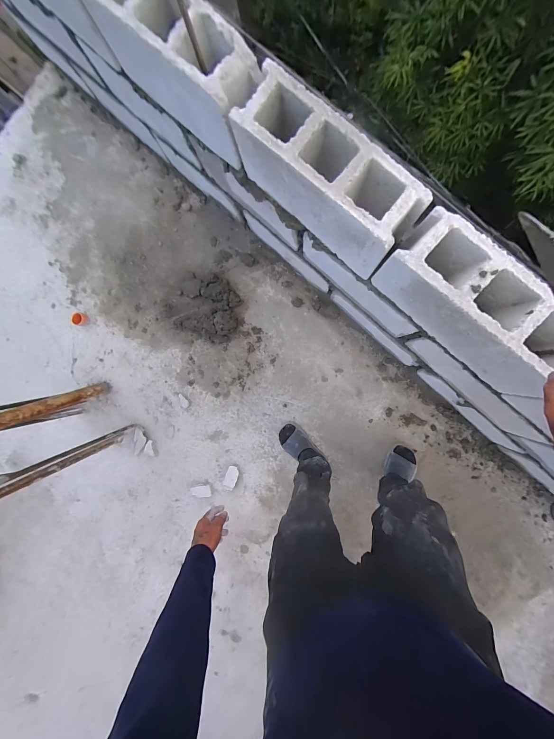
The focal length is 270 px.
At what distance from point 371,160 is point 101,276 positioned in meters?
1.14

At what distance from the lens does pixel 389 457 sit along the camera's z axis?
1.06 m

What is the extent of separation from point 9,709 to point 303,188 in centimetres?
222.9

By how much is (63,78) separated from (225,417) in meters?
1.59

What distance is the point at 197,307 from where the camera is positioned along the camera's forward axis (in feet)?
3.69

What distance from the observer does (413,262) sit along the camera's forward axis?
48.7 cm

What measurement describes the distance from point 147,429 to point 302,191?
104.6 cm

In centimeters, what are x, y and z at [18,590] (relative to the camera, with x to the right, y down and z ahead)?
(-109.2, 93.4, 114.8)

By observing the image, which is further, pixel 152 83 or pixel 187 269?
pixel 187 269

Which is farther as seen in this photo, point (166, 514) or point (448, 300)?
point (166, 514)

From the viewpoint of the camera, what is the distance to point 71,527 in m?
1.16

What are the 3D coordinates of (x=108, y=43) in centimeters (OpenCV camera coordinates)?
(-38.7, -75.0, 62.5)

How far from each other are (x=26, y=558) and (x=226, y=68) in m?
1.76

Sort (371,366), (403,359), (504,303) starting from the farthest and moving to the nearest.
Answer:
(371,366)
(403,359)
(504,303)

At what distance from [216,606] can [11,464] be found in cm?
110.6

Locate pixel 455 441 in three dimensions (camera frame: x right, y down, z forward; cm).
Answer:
(70.2, 28.3, 106.9)

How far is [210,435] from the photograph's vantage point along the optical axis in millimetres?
1149

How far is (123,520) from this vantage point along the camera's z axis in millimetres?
1176

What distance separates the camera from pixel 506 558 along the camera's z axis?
1.07 metres

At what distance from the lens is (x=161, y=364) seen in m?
1.16

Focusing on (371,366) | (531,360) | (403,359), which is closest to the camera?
(531,360)

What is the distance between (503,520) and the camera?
3.507 ft

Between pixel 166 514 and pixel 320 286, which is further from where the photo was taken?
pixel 166 514
